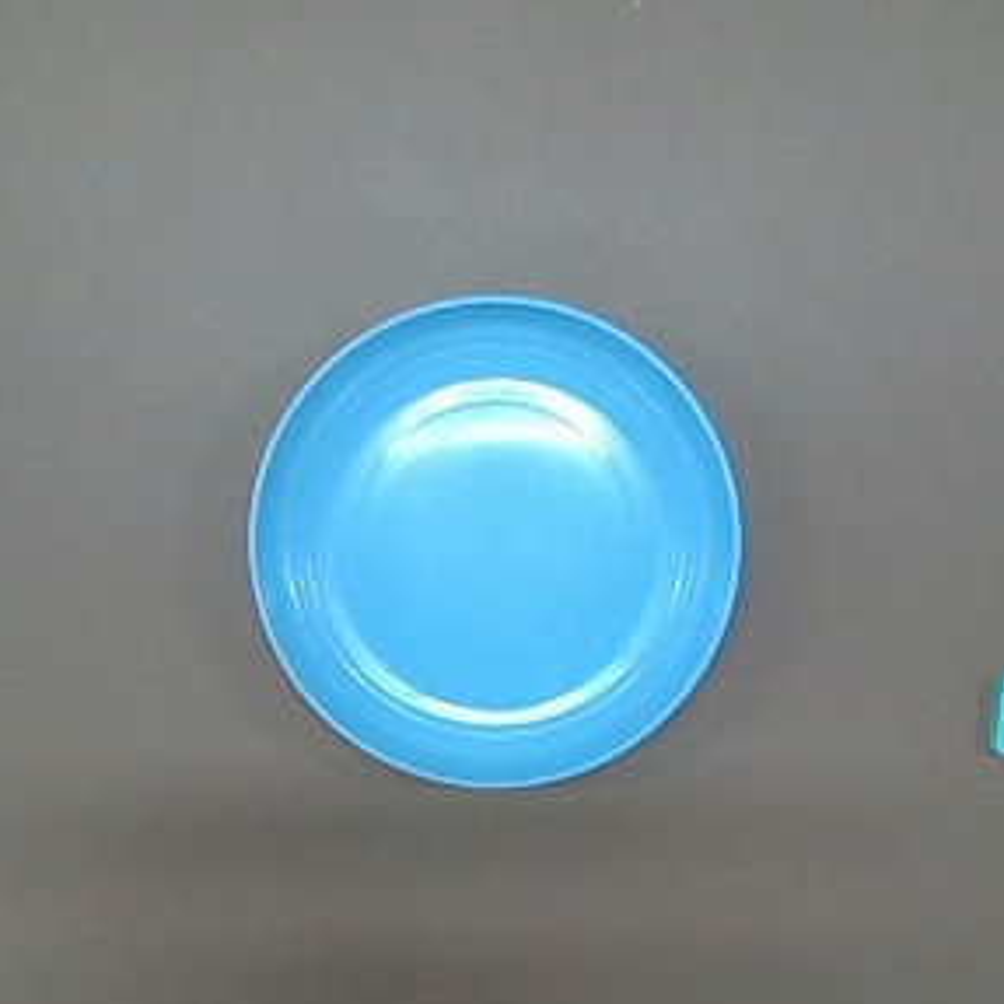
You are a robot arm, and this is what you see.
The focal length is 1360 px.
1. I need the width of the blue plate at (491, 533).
197 mm
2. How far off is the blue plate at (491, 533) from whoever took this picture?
561 mm
